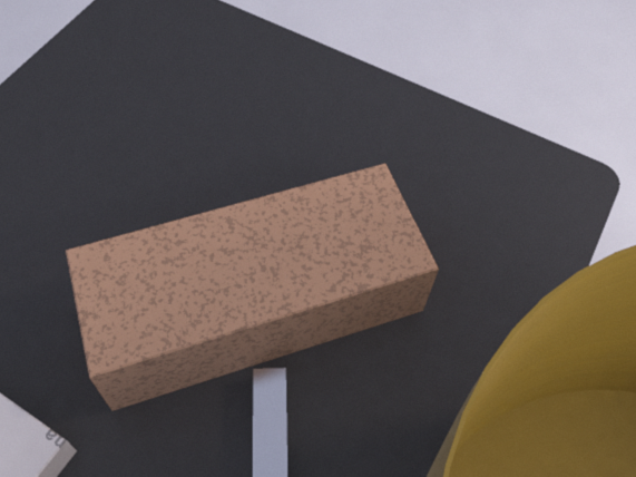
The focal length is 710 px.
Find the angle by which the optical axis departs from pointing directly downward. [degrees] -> 31°.
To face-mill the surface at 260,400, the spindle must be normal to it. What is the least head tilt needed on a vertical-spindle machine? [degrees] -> 0°.
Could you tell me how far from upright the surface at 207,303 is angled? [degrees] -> 90°.
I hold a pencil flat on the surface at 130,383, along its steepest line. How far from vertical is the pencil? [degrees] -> 0°.
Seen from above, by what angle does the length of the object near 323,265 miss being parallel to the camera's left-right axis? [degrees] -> 20°.
